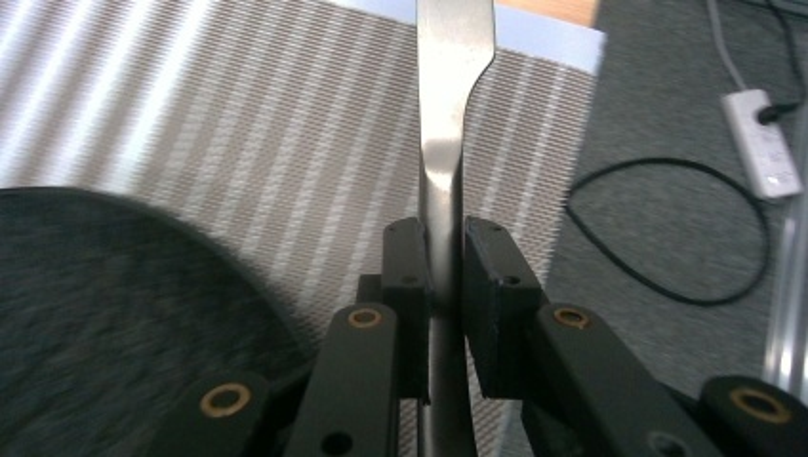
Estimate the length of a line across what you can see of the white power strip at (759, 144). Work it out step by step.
Real span: about 9.6 cm
Endpoints: (741, 152), (782, 136)
Span in pixels = sqrt((782 - 741)^2 + (152 - 136)^2) = 44 px
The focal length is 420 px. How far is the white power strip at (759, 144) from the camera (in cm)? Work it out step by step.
Distance from the camera = focal length * real span / span in pixels = 420 * 9.6 / 44 = 91.6 cm
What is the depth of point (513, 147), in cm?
15.4
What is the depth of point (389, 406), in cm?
5.2
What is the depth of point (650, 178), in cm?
88.6
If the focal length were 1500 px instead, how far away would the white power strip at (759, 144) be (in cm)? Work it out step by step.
Distance from the camera = focal length * real span / span in pixels = 1500 * 9.6 / 44 = 327.3 cm
